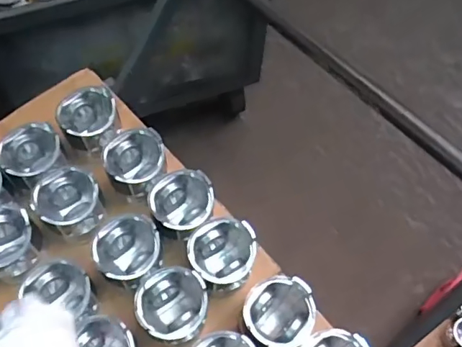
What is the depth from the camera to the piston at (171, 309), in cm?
59.8
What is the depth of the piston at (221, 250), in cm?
62.8
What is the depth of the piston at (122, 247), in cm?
62.3
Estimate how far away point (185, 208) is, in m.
0.62
